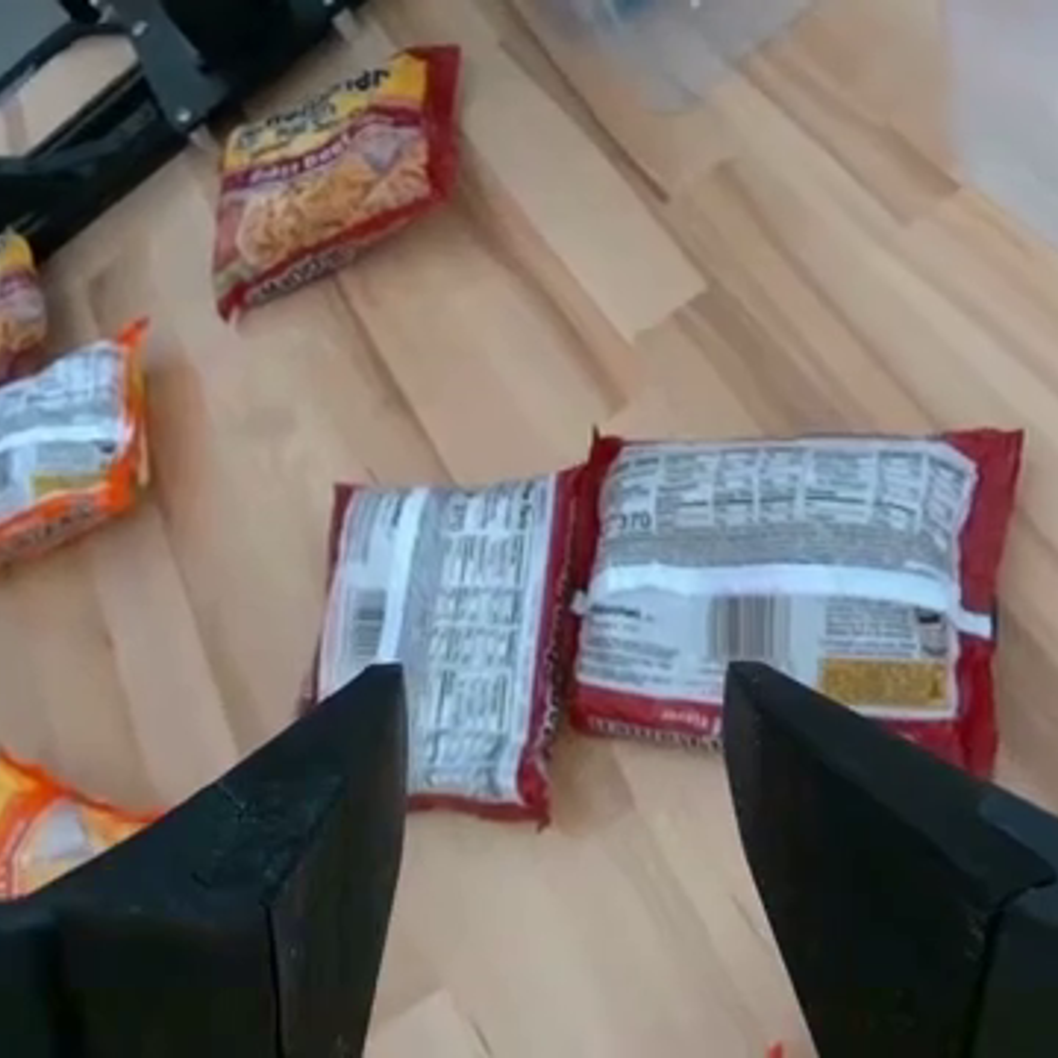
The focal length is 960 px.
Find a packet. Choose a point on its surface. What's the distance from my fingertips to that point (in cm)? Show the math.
Where the fingertips would meet: pixel (580, 699), depth ≈ 10.9 cm
Packet: pixel (339, 166), depth ≈ 46.3 cm
Ahead = object depth - fingertip depth = 46.3 - 10.9 = 35.4 cm
Right of the fingertips ≈ -8.3 cm
Down from the fingertips ≈ -19.9 cm
Straight-line distance = √(ahead² + right² + down²) = √(35.4² + (-8.3)² + (-19.9)²) = 41.4 cm
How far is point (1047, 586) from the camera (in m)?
0.310
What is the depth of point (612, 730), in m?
0.336
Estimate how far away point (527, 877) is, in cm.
34.2
